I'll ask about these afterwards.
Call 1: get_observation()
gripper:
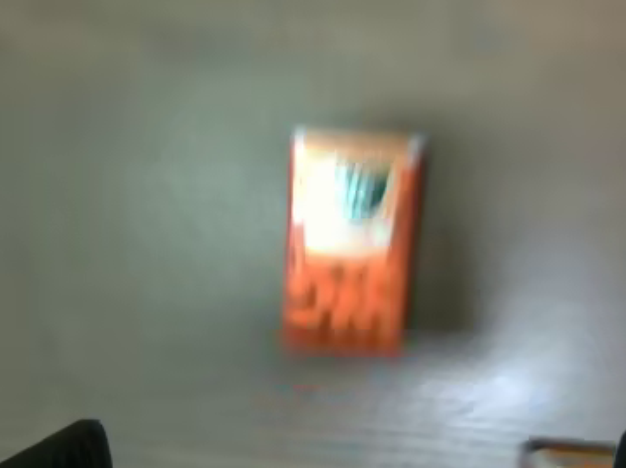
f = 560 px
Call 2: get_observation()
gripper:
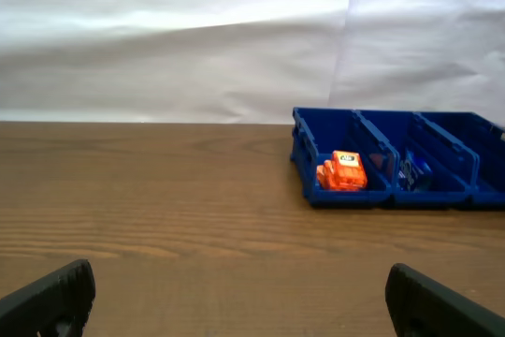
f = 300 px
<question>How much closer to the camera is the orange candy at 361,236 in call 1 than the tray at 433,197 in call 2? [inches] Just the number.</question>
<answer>8.3</answer>
